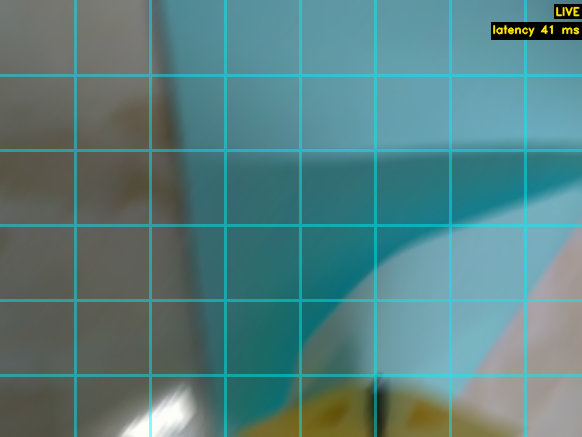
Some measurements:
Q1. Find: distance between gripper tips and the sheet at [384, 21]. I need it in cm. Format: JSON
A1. {"value_cm": 7.4}

